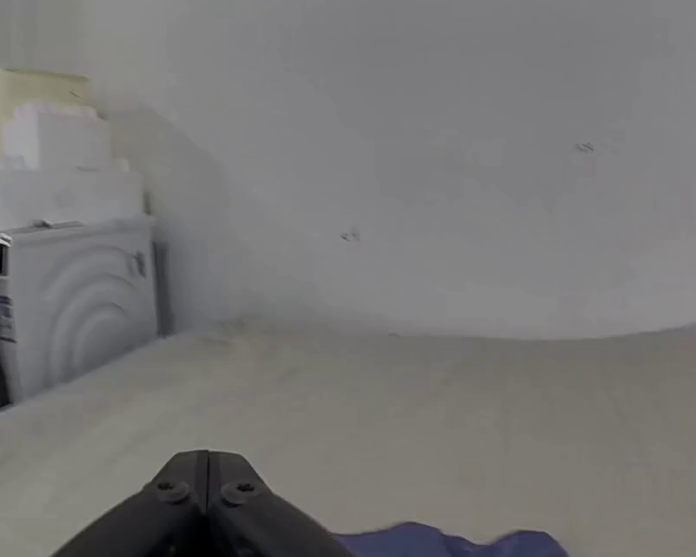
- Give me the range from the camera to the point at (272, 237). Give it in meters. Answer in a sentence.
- The distance between the lens and the point at (272, 237) is 1.43 meters.
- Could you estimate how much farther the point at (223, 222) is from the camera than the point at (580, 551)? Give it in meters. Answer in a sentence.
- The depth offset of the point at (223, 222) relative to the point at (580, 551) is 1.03 meters.
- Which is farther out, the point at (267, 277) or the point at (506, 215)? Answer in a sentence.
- Of the point at (267, 277) and the point at (506, 215), the more distant from the viewpoint is the point at (267, 277).
